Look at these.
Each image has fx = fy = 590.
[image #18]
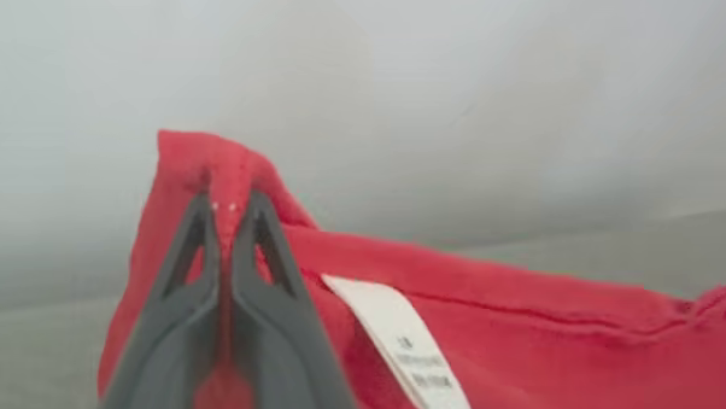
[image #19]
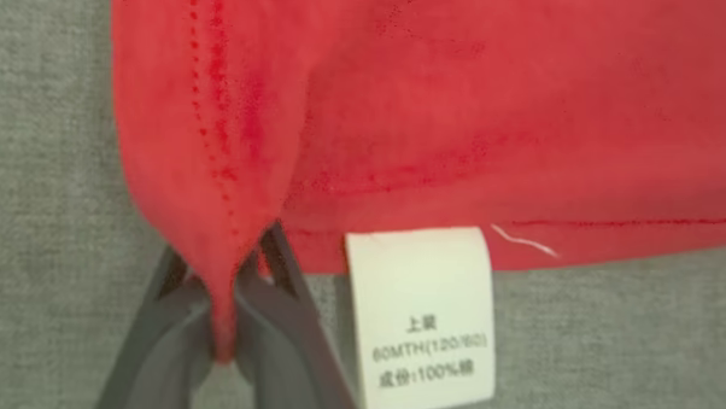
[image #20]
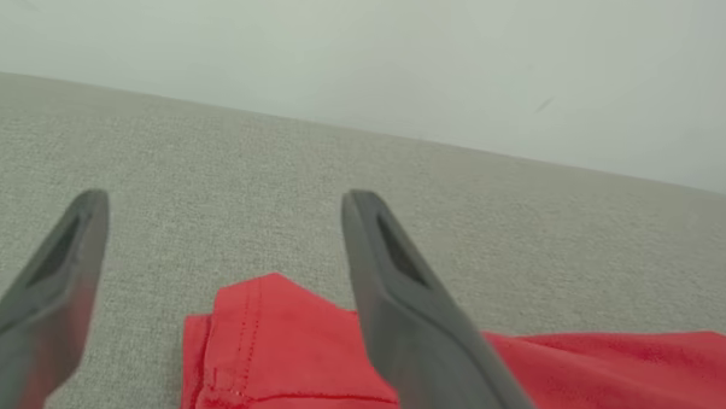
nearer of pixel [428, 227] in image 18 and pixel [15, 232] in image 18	pixel [15, 232] in image 18
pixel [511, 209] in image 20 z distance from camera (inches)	16
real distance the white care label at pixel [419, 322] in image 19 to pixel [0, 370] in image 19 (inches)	3
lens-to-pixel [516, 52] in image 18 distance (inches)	19
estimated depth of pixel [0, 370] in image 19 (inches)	3
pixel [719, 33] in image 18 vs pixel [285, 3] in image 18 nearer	pixel [285, 3] in image 18
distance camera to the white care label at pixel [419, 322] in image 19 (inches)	4
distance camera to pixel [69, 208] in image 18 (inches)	17
